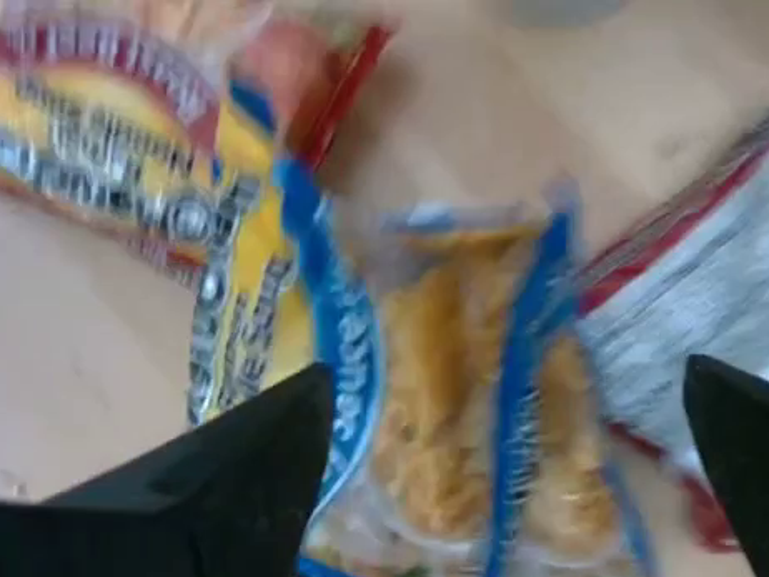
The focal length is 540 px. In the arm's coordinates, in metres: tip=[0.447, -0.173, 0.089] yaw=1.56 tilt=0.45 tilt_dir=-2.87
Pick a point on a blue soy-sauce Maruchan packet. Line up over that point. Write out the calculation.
Blue soy-sauce Maruchan packet: pixel (568, 539)
Spot straight below the gripper: (513, 375)
Error right in the image ≈ 0.016 m
Error up in the image ≈ -0.050 m
Image right, in the arm's axes = (cos(yaw), sin(yaw)) = (cos(1.56), sin(1.56)) = (0.011, 1.000)
Image up, in the arm's axes = (-sin(yaw), cos(yaw)) = (-1.000, 0.011)
Move = error right · image right + error up · image up = 0.016 · (0.011, 1.000) + (-0.050) · (-1.000, 0.011) = (0.050, 0.015) m
Target = tip + move = (0.447, -0.173) + (0.050, 0.015) = (0.497, -0.158) m
Distance to move = √(0.050² + 0.015²) = 0.052 m
Lined up before the move (within 0.02 m)? 0.052 ≥ 0.02, so no
